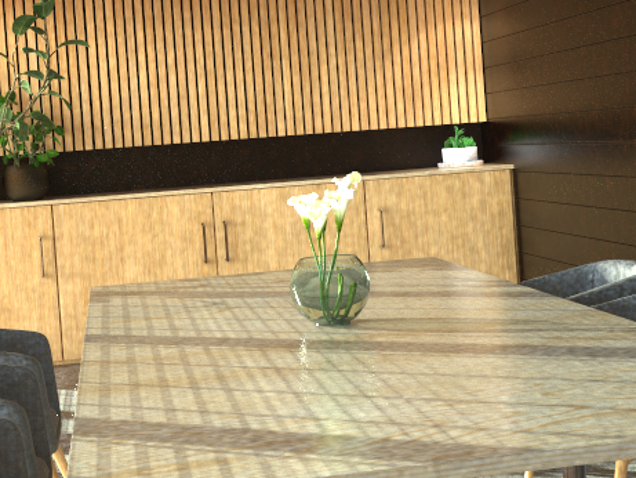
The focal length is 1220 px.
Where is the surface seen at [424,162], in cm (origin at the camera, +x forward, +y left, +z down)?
(1069, -93, -67)

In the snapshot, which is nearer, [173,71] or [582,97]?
[582,97]

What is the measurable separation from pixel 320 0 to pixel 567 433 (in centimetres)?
791

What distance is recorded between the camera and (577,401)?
301 cm

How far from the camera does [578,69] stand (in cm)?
843

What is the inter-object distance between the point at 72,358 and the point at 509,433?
23.4 ft

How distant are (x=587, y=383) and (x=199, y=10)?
292 inches

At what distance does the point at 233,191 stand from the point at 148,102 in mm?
1139

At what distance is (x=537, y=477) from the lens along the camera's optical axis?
5665 millimetres

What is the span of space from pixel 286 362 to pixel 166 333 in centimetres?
88

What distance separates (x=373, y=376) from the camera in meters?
3.49

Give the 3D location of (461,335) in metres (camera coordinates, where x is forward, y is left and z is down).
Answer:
(4.07, -0.47, 0.31)

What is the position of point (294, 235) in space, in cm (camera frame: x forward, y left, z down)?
(973, 19, -3)

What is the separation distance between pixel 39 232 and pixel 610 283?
5.30 m

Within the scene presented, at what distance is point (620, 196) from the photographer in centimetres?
796

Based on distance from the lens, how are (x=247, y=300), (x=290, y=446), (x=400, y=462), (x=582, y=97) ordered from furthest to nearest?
(x=582, y=97)
(x=247, y=300)
(x=290, y=446)
(x=400, y=462)

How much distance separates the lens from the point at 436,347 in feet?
12.7

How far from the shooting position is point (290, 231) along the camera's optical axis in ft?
31.9

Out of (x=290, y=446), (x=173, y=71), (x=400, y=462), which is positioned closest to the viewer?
(x=400, y=462)

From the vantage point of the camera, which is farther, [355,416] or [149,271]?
[149,271]

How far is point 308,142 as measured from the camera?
10.5 meters

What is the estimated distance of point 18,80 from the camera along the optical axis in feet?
33.0

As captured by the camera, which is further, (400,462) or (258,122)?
(258,122)
